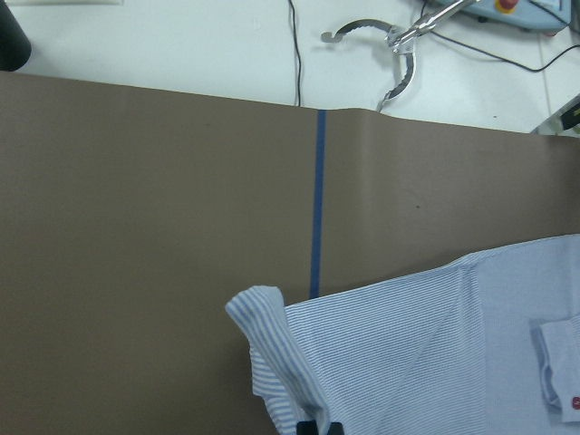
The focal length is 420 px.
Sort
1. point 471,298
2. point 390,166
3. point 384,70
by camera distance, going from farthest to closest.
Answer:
point 384,70 > point 390,166 > point 471,298

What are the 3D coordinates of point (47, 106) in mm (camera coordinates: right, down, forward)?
(-270, -126, 467)

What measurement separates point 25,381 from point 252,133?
1.108 ft

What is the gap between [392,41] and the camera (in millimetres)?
673

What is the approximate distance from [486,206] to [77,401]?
48.8 cm

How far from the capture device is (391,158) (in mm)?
513

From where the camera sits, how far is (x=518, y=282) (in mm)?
488

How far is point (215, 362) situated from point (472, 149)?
399 millimetres

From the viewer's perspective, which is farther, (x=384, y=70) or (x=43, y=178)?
(x=384, y=70)

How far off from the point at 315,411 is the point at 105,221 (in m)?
0.337

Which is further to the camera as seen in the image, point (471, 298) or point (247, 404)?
point (471, 298)

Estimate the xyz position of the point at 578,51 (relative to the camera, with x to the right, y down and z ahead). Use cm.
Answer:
(51.2, -30.0, 74.3)

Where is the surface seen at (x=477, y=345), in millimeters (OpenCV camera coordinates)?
(203, 137, 458)

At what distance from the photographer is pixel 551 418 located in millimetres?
447

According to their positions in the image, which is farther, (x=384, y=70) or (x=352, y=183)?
(x=384, y=70)

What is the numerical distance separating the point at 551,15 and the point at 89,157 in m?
0.764

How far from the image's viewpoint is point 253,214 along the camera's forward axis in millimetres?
467

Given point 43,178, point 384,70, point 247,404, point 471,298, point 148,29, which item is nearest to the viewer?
point 247,404

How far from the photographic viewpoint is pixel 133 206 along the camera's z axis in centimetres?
44.9

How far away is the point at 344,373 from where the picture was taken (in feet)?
1.412

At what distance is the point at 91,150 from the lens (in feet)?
1.509

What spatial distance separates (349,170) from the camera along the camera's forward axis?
50.0 centimetres

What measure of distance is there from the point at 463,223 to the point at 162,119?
14.66 inches
